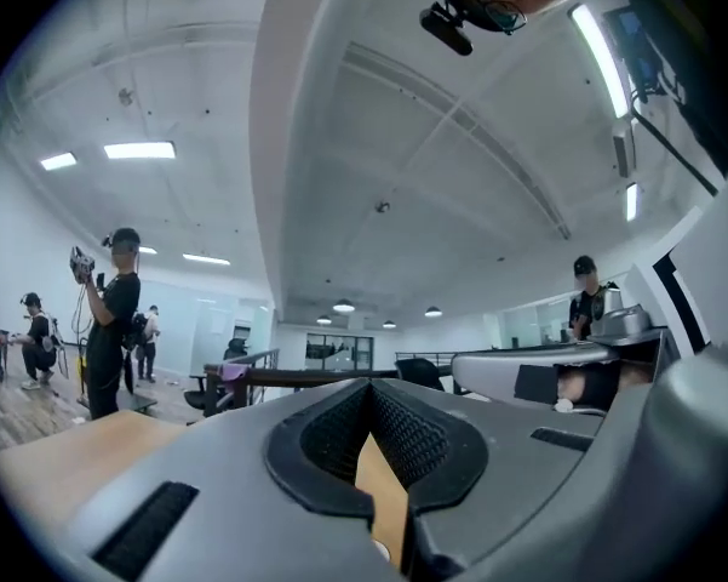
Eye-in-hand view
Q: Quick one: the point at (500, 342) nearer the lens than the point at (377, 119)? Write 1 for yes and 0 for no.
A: 0
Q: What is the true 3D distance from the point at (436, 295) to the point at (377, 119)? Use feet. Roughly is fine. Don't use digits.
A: Sixteen feet.
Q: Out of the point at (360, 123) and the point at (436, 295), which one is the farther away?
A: The point at (436, 295).
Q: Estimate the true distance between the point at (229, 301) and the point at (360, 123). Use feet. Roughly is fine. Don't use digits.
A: Eighteen feet.
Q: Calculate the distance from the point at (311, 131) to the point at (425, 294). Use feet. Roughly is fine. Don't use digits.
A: Sixteen feet.
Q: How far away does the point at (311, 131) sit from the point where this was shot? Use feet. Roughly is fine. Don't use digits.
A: Six feet.
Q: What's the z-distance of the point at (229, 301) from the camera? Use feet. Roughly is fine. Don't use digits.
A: Fifteen feet.
